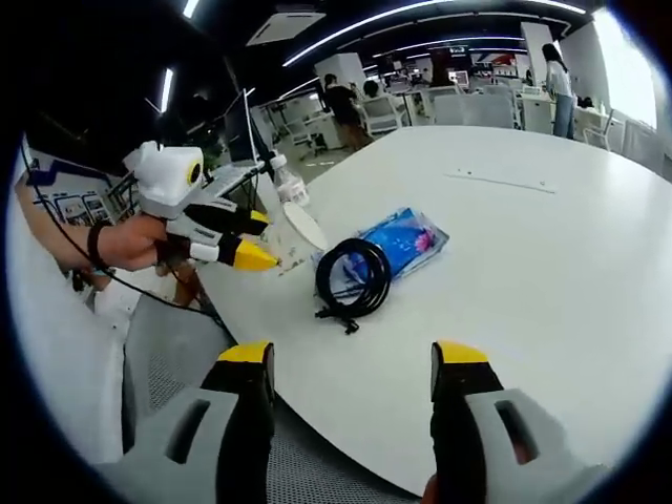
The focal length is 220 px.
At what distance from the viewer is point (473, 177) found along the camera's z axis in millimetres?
467

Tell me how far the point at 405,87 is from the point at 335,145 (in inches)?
75.44

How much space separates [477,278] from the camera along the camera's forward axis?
264mm

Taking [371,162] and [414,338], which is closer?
[414,338]

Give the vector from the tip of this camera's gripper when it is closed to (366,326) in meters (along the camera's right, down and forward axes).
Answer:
(0.015, 0.047, 0.141)

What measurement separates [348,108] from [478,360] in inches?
154.12

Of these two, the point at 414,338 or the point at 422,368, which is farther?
the point at 414,338

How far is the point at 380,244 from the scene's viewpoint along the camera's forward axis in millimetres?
331

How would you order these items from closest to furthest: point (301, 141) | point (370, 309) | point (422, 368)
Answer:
point (422, 368), point (370, 309), point (301, 141)

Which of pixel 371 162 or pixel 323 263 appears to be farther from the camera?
pixel 371 162

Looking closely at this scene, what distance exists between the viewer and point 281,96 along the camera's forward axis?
4560 millimetres

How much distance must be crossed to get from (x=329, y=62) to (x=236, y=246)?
19.079 ft

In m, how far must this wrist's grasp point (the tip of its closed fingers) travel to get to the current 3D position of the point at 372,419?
0.131

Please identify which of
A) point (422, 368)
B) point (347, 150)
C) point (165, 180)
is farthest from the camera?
point (347, 150)

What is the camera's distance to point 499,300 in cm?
22.6

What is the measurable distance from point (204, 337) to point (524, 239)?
1.796 ft

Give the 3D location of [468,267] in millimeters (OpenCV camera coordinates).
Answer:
(176, 31, 284)

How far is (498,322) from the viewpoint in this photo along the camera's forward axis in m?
0.205

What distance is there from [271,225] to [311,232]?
1.84 inches

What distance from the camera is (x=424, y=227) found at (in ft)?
1.084

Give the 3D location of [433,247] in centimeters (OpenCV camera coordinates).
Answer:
(12.9, 0.2, 31.2)

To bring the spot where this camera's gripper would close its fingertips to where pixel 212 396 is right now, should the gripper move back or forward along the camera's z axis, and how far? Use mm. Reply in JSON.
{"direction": "back", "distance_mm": 74}

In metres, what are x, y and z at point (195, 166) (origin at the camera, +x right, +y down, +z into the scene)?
(-0.159, -0.084, 0.184)

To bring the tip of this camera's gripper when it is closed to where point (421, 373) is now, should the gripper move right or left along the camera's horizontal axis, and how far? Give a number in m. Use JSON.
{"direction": "right", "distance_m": 0.069}

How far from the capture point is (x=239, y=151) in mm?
670

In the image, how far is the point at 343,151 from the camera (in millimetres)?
4010

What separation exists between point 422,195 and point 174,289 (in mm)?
937
